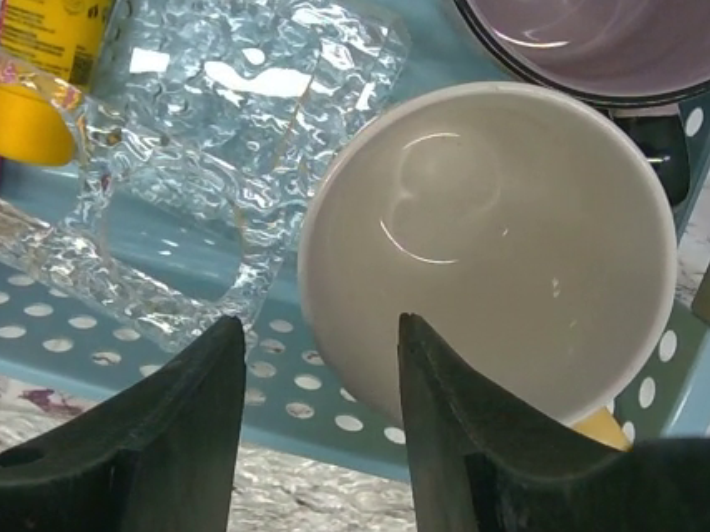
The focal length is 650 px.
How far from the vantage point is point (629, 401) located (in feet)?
0.617

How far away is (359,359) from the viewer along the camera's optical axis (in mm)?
155

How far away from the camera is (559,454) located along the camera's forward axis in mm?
72

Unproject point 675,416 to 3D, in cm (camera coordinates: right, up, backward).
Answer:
(8.3, -3.9, -16.9)

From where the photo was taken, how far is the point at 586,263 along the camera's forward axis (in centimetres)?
15.6

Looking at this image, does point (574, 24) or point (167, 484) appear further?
point (574, 24)

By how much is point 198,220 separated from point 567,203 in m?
0.145

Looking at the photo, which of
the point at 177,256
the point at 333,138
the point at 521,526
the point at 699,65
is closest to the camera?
the point at 521,526

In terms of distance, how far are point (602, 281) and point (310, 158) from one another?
0.113m

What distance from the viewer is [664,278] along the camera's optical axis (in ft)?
0.448

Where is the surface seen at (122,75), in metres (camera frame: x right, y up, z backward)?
(-0.084, 0.069, -0.230)

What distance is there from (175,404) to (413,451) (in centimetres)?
4.1

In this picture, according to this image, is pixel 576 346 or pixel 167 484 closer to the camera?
pixel 167 484

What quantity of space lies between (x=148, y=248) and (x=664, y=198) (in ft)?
0.620

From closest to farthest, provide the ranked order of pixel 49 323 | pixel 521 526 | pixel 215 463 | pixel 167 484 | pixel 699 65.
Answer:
pixel 521 526
pixel 167 484
pixel 215 463
pixel 699 65
pixel 49 323

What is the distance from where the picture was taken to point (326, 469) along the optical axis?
11.01 inches

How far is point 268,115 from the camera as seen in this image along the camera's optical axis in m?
0.230

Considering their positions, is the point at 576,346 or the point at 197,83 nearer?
the point at 576,346

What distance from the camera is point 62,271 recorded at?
201 mm

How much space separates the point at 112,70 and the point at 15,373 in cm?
11.2

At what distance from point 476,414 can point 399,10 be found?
0.171 meters

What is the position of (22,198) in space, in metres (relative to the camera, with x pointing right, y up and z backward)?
(-0.131, 0.027, -0.253)

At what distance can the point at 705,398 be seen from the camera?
0.548ft
